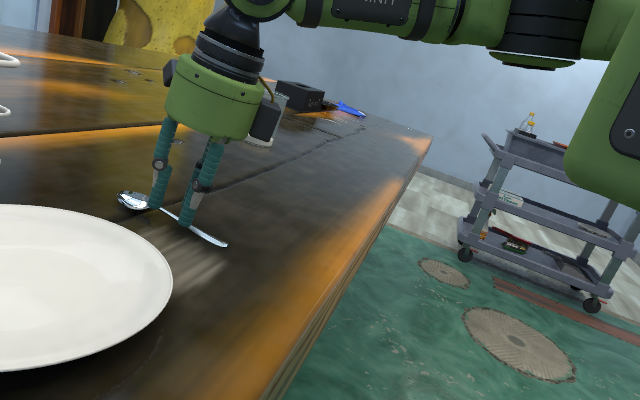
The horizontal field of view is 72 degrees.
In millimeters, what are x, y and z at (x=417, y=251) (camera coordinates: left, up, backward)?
(-638, -337, -2872)

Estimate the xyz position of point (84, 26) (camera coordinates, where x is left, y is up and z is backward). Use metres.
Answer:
(1.865, 1.374, -3.474)

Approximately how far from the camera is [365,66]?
552.0 centimetres

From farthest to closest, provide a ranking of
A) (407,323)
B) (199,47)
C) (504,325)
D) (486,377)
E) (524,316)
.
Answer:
(524,316)
(504,325)
(407,323)
(486,377)
(199,47)

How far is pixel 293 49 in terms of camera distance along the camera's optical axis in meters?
5.74

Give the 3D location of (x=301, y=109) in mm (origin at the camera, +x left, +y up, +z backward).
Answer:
(69, 336, -1628)

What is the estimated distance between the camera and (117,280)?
13.40 inches

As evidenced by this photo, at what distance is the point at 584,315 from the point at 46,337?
3105mm

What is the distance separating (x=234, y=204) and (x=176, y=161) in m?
0.15

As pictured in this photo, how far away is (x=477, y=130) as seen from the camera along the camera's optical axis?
5292 millimetres

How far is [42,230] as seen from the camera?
0.37 m

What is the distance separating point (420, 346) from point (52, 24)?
3.38m

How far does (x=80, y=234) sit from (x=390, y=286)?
201.4 centimetres

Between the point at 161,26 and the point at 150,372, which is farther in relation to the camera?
the point at 161,26

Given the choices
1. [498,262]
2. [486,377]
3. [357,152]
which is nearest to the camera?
[357,152]

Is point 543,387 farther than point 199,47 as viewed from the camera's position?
Yes

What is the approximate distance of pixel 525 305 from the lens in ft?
8.46

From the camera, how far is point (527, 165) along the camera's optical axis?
2.65 meters

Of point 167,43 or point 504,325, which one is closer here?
point 504,325

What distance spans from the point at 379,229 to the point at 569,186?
5123 mm

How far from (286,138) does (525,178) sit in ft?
15.97

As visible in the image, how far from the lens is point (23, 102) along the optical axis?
71.6 centimetres

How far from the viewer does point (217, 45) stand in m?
0.38
